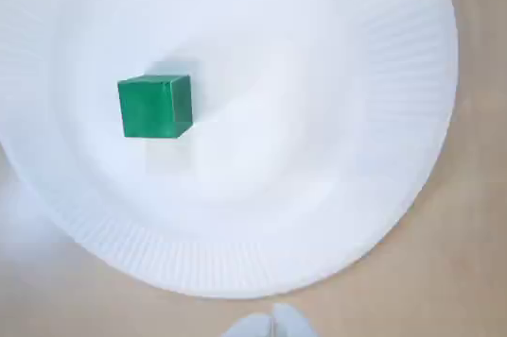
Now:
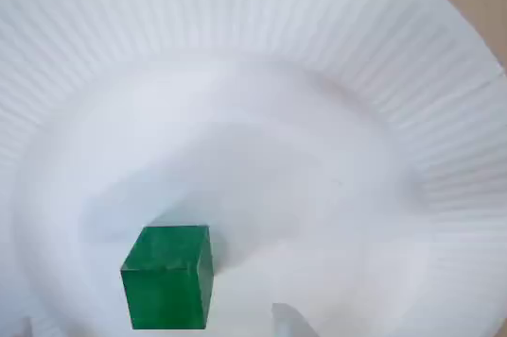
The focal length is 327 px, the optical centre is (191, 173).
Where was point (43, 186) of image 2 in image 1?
[67, 34]
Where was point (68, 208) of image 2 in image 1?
[85, 56]
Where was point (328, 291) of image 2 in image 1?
[284, 140]
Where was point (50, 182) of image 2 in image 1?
[73, 31]
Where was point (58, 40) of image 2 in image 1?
out of view
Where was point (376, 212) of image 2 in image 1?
[325, 66]
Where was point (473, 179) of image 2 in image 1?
[400, 28]
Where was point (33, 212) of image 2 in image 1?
[59, 57]
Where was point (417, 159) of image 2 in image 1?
[356, 12]
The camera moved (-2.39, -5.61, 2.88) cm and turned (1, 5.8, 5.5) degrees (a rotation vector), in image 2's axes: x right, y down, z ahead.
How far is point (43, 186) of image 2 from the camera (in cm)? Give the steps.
In image 1: (67, 34)
Lens distortion: small
Corrected for the turn = (67, 34) rotated by (-1, -5.8, -5.5) degrees = (15, 49)
Disparity in y = 49 - 186 = -137 px
Pixels from centre = 49 - 173 = -124 px
Depth = (focal length * move down - pixels from centre * move ahead) / disparity = (327 * (-5.61) - (-124) * 2.88) / (-137) = (-1834.47 - (-357.12)) / (-137) = -1477.35 / (-137) = 10.8 cm
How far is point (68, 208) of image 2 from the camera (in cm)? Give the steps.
In image 1: (85, 56)
Lens distortion: small
Corrected for the turn = (85, 56) rotated by (-1, -5.8, -5.5) degrees = (37, 70)
Disparity in y = 70 - 208 = -138 px
Pixels from centre = 70 - 173 = -103 px
Depth = (focal length * move down - pixels from centre * move ahead) / disparity = (327 * (-5.61) - (-103) * 2.88) / (-138) = (-1834.47 - (-296.64)) / (-138) = -1537.83 / (-138) = 11.1 cm
